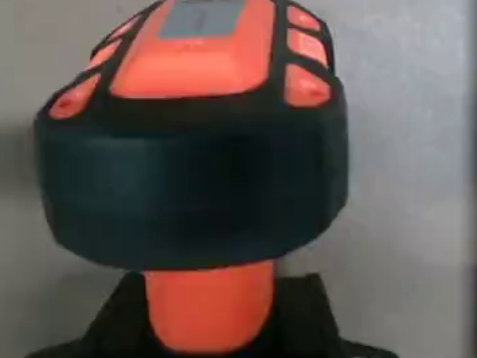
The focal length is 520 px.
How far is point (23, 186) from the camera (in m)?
0.20
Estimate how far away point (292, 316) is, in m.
0.12
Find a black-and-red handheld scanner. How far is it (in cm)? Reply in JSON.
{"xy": [192, 150], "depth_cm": 7.9}
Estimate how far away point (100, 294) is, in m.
0.20
